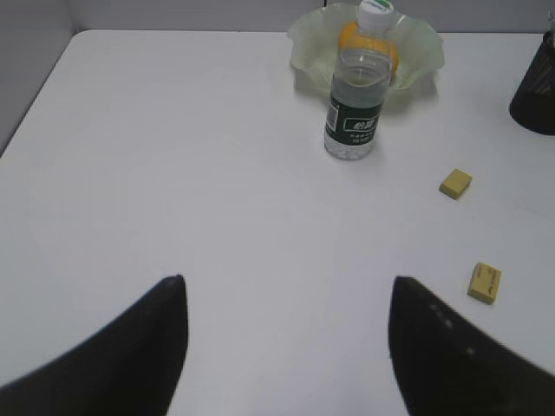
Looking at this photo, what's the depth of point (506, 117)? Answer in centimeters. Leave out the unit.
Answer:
56.2
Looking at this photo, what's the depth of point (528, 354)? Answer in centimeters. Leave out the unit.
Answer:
35.4
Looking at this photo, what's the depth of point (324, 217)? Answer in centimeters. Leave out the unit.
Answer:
44.5
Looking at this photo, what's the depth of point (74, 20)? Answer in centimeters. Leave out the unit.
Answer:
67.8
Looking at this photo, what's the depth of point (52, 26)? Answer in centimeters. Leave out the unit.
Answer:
61.4
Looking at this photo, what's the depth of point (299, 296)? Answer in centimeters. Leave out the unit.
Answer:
38.4
